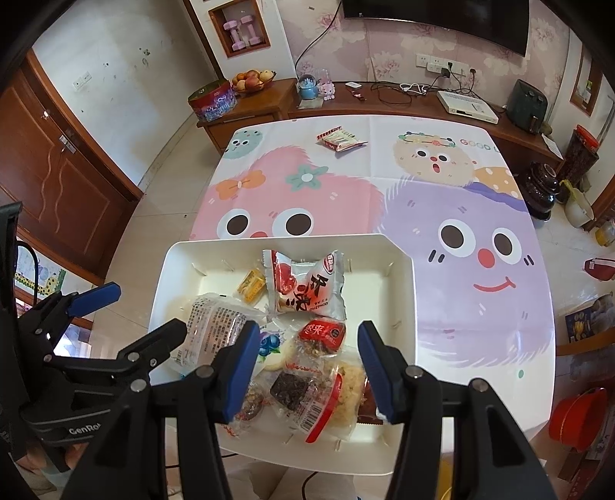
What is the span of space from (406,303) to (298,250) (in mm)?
135

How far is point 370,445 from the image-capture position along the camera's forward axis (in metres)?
0.215

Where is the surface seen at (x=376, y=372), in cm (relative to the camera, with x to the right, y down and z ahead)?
(2.8, 4.4, 8.6)

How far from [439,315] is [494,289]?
0.104 meters

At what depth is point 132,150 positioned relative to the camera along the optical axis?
1.454m

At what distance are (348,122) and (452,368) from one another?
1.698 feet

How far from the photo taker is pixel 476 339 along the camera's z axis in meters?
0.242

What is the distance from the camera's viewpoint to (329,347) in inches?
9.32

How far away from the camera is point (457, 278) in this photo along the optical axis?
28.1 cm

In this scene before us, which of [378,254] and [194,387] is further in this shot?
[378,254]

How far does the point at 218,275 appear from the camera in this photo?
35.1 centimetres

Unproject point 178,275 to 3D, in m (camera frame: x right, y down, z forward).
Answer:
(-0.189, 0.015, 0.306)

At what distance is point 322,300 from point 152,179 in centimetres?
223.4

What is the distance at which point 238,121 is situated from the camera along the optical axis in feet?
3.279

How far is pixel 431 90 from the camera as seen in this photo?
3.138 ft

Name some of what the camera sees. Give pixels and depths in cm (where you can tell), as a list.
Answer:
- red basin (577, 419)
- red-and-white packet (308, 287): 25.6 cm
- dark cake (293, 389): 23.5 cm
- small red packet (323, 335): 23.8 cm
- white tray (169, 262): 29.0 cm

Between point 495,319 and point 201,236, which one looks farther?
point 201,236

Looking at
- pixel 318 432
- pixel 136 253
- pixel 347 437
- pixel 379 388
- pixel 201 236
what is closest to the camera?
pixel 379 388
